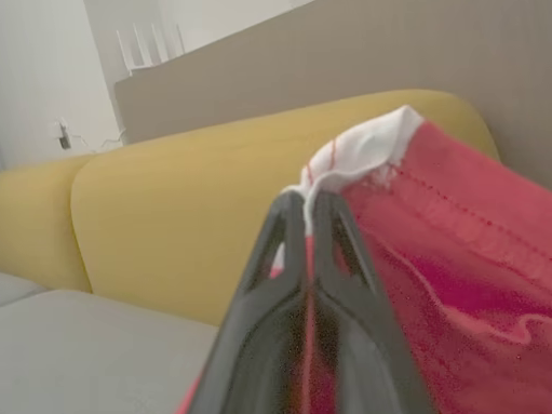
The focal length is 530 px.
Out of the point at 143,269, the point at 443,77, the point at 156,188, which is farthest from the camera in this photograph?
the point at 143,269

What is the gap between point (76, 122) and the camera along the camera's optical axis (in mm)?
1993

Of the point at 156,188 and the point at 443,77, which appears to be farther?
the point at 156,188

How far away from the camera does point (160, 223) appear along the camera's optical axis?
43.20 inches

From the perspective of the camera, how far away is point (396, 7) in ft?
2.955

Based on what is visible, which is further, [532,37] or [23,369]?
[23,369]

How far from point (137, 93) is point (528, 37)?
121.4cm

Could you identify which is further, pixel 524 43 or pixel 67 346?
pixel 67 346

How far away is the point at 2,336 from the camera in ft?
3.578

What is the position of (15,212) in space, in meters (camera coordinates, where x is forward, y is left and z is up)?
(1.765, 0.844, -0.016)

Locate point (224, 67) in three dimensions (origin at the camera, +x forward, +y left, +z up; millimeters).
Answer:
(1306, 128, 348)

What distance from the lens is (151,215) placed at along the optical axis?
1113mm

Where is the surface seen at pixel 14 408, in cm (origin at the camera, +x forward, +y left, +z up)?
(76.9, 36.2, -27.9)

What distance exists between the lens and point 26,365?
0.911 metres

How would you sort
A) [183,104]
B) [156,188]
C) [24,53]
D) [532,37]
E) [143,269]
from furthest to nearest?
[24,53], [183,104], [143,269], [156,188], [532,37]

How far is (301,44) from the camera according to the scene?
1.097 metres

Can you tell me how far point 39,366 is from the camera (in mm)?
898

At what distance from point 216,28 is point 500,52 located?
1.096 m

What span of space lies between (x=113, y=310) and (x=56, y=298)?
261 mm

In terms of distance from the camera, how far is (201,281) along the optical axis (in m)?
1.025

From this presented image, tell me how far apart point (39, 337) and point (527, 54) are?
99.7cm

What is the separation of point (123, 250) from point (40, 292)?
38.8cm

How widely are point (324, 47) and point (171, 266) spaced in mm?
547
